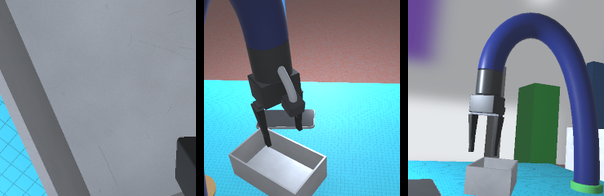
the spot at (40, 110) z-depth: 17.5 cm.
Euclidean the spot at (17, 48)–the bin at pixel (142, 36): 6.3 cm.
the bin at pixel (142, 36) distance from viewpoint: 19.7 cm.
